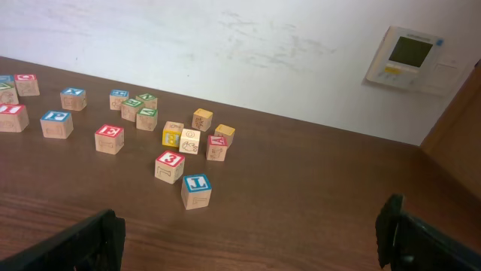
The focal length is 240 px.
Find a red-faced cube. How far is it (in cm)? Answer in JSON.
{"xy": [109, 135], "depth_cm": 35.2}
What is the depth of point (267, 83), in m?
0.596
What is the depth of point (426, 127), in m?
0.660
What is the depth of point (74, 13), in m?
0.522
